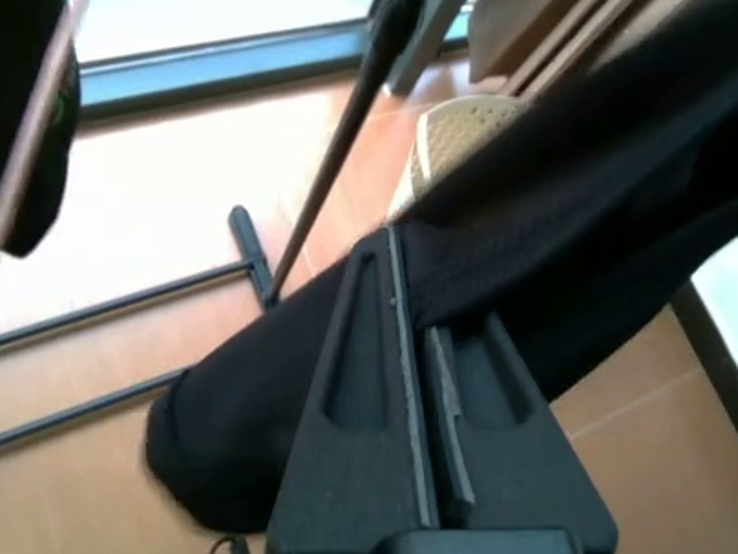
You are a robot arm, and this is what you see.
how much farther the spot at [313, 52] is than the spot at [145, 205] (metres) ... 0.19
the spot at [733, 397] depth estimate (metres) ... 1.33
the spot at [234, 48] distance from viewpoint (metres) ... 1.28
